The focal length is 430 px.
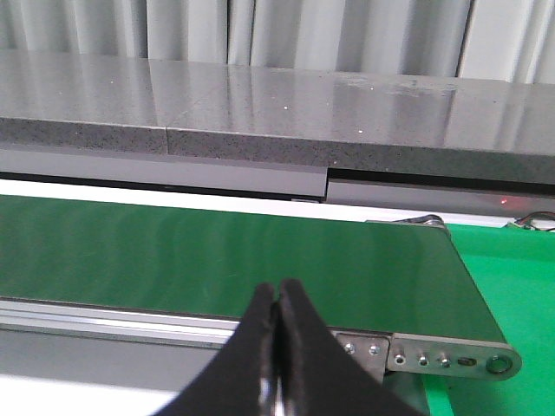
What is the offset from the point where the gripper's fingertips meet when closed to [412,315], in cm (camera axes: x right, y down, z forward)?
(9.1, 4.8, 17.8)

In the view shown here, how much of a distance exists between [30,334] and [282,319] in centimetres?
28.8

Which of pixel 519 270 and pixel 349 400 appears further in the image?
pixel 519 270

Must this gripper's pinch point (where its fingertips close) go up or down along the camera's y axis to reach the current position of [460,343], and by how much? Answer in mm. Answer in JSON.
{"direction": "down", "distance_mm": 60}

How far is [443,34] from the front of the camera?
1051 millimetres

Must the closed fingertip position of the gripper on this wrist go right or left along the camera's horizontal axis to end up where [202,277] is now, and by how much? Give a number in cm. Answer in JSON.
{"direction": "left", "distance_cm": 5.7}

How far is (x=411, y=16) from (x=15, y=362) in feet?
3.427

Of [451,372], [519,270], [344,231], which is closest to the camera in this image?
[451,372]

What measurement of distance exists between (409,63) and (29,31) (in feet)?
3.223

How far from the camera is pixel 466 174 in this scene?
562mm

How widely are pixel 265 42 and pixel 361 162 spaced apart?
627mm

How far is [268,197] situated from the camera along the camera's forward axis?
0.618 meters

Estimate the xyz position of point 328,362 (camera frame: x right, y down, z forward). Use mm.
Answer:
(9, 29, 75)

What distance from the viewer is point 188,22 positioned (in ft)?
3.539

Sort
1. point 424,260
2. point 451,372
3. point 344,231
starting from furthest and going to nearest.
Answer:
point 344,231
point 424,260
point 451,372

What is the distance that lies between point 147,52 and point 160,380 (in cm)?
99.5

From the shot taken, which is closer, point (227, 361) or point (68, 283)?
point (227, 361)

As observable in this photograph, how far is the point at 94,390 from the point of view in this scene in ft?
1.028

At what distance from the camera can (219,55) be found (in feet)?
3.598

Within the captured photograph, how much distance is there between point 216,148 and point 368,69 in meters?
0.674

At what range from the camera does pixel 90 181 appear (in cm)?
62.8

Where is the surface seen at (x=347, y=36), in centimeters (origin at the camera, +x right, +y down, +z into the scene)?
(18.0, -40.0, 106.5)

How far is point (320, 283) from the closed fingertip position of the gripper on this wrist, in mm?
210

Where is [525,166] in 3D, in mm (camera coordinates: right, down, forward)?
(320, -40, 550)

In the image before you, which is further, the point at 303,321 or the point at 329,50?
the point at 329,50

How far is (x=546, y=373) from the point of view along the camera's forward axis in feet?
1.124

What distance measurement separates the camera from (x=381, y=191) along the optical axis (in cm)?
60.0
